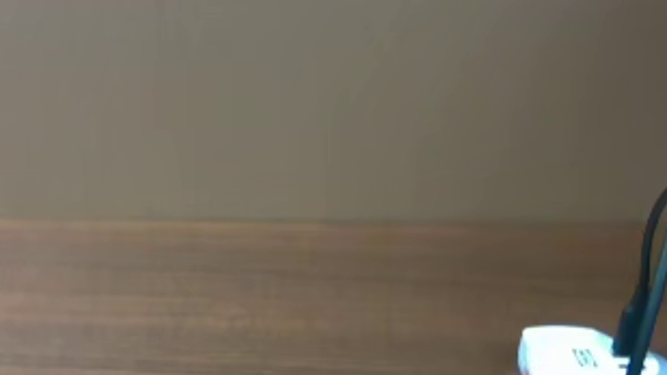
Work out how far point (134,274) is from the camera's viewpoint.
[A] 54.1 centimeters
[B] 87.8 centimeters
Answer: A
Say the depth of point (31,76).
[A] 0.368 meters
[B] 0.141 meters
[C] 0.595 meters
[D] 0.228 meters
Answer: C
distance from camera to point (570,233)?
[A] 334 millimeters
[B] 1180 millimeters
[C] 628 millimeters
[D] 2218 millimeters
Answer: C
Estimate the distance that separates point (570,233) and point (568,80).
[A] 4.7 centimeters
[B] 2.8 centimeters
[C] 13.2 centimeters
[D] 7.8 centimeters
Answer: C
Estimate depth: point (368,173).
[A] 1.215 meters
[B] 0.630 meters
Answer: B
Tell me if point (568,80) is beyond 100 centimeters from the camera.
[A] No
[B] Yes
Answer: A
